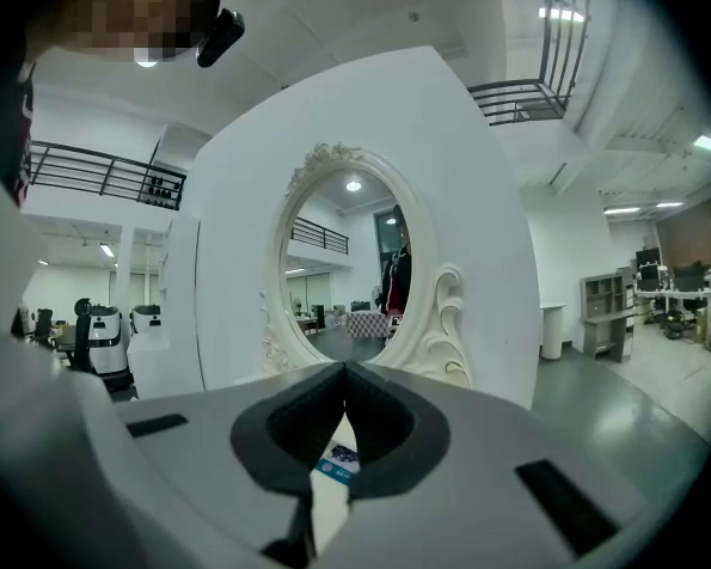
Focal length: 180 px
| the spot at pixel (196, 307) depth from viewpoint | 48 inches. |
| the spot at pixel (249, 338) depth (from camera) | 29 inches. |
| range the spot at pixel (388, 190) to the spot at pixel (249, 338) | 32 inches. |
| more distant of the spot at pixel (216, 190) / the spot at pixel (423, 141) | The spot at pixel (216, 190). |
